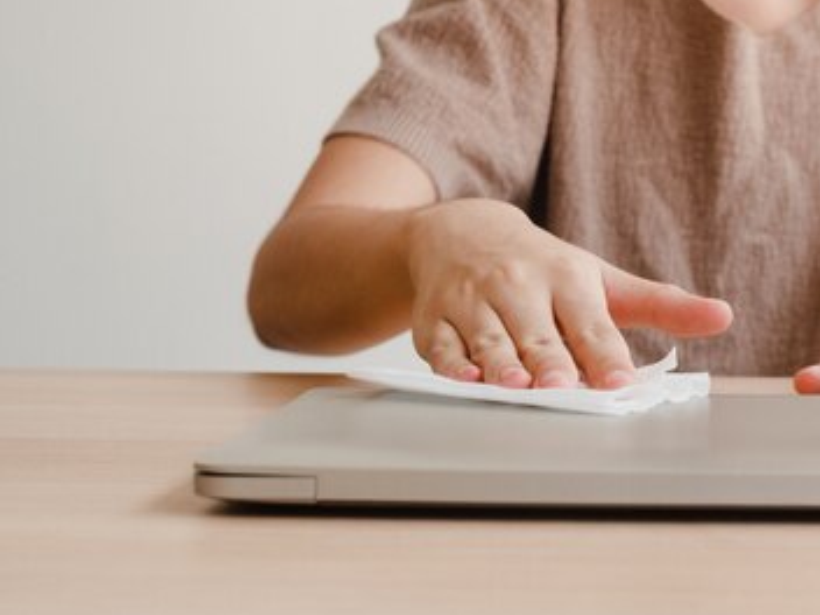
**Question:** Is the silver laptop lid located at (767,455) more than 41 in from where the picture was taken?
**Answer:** No.

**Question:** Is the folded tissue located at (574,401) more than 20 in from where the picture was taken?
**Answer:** Yes.

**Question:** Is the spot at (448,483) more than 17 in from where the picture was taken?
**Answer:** Yes.

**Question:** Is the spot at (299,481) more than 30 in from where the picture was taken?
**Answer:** No.

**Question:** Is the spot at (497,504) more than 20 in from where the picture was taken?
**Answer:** Yes.

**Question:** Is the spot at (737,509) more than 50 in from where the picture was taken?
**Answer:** No.

